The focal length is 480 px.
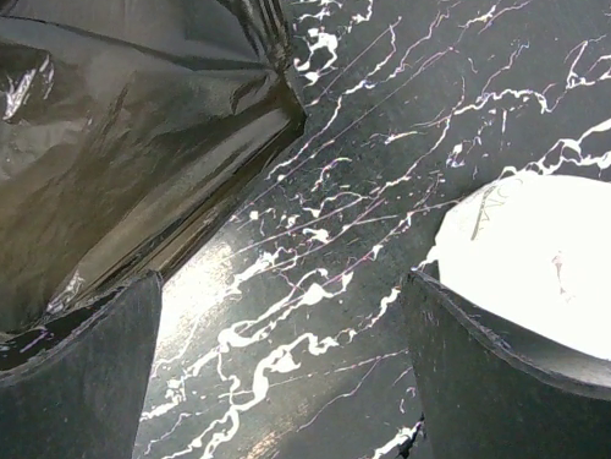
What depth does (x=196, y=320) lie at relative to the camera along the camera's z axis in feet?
1.259

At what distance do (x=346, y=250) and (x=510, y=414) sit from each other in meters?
0.311

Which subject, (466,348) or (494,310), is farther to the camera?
(494,310)

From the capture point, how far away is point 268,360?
393 millimetres

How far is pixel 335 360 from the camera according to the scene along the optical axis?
39.8 cm

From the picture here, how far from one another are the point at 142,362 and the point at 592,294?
0.295 meters

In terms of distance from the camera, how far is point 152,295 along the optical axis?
13.7cm

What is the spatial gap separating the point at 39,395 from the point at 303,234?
1.035 ft

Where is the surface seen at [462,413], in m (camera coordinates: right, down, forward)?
(0.032, 0.038, 0.100)

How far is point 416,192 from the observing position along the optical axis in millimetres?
392

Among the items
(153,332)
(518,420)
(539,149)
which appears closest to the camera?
(518,420)

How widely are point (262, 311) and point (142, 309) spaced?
266mm

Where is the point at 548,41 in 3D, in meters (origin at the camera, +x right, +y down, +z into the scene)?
(0.198, -0.154, 0.392)

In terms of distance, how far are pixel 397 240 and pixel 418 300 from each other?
26.7 centimetres

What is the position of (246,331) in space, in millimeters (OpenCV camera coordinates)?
(-48, 82, 389)

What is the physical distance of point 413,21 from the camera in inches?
14.95

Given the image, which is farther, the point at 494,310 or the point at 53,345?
the point at 494,310

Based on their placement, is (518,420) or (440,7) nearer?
(518,420)

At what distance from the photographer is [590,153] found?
405 millimetres

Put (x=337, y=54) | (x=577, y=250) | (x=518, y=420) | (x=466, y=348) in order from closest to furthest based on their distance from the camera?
(x=518, y=420), (x=466, y=348), (x=577, y=250), (x=337, y=54)

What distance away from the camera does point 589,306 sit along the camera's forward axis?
31.4cm

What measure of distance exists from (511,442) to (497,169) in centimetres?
35.2

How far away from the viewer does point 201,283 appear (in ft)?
1.251
